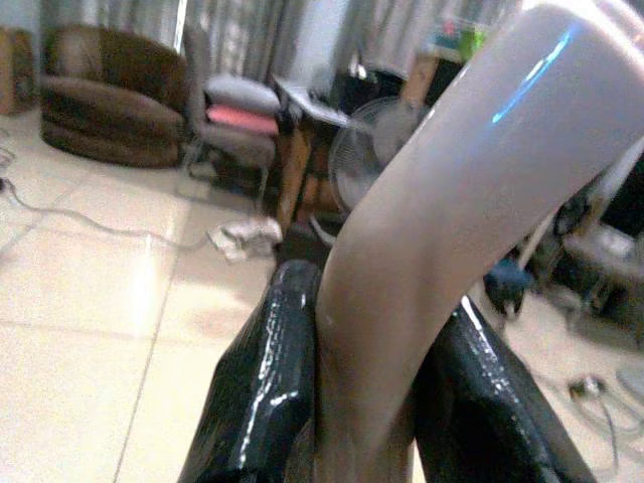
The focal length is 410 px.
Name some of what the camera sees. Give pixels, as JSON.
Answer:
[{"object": "brown armchair", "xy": [107, 91]}]

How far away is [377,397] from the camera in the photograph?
6.4 cm

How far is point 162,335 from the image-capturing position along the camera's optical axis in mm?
1142

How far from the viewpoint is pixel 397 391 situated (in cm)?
6.3

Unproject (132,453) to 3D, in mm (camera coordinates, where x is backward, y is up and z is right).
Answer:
(-856, -457, -394)

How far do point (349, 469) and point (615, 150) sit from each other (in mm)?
68

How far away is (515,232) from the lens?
61 millimetres

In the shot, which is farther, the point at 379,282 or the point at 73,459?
the point at 73,459

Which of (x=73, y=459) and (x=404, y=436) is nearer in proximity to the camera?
(x=404, y=436)

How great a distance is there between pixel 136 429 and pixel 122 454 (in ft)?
0.19

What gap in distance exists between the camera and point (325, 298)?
2.63 inches

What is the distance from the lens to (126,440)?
874 millimetres

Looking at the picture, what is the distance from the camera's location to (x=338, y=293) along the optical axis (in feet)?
0.21

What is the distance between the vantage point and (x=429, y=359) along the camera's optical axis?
6.4cm

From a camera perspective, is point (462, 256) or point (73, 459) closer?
point (462, 256)

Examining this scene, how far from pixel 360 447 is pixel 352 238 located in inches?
1.37

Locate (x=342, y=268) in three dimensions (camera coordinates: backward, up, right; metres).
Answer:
(-0.064, -0.005, 0.003)
